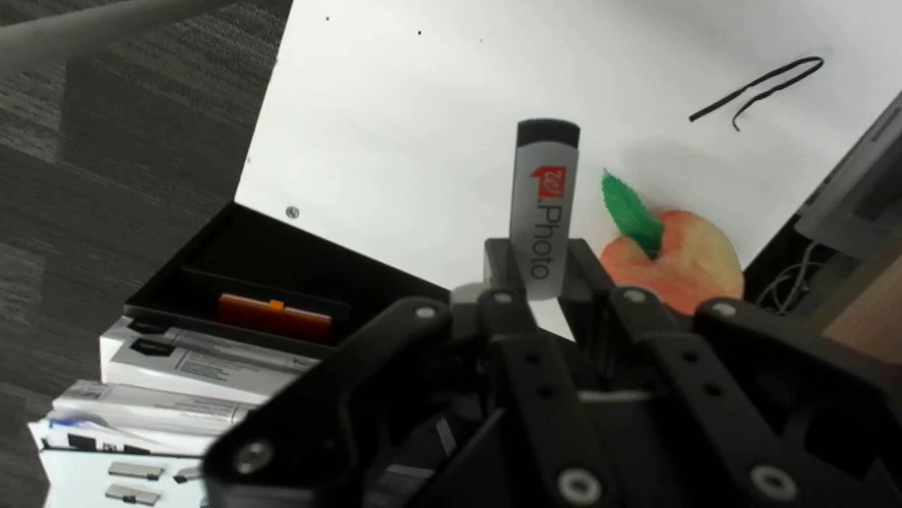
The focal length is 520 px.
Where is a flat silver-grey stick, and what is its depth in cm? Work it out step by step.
Position in the image: (542, 219)
Edge pixels: (534, 299), (549, 119)
Size in the image = √((549 - 534)² + (299 - 119)²) = 181 px
Physical size ≈ 5.6 cm
Distance = focal length · physical size / size in the image = 520 · 5.6 / 181 = 16.1 cm
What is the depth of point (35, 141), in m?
1.33
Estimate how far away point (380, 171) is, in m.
0.27
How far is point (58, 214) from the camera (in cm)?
142.7
